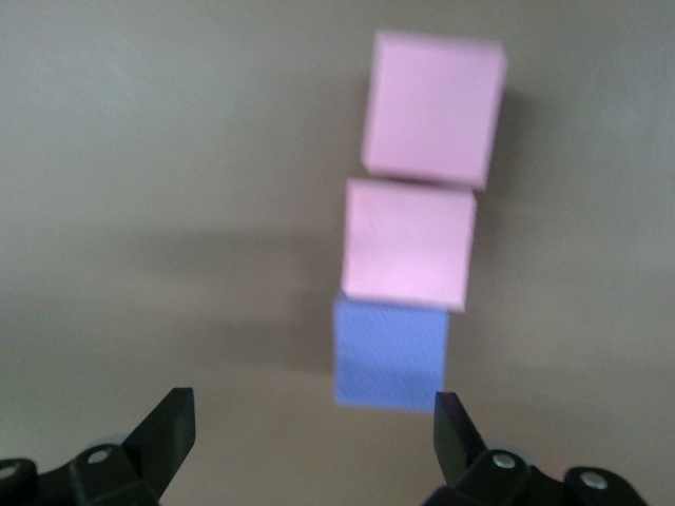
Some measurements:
Could you check if the spot at (117, 142) is closer to the camera than 15 centimetres? Answer: No.
How far away does the spot at (150, 131) sit from the point where this was shot? Answer: 27.0 centimetres.
At what distance from the camera does the spot at (151, 90) appear? Answer: 26.5 centimetres.
What distance is the spot at (578, 151) from the camera at? Answer: 24.3 centimetres.
What's the camera depth reading for the spot at (270, 269)? Answer: 28.0 centimetres.
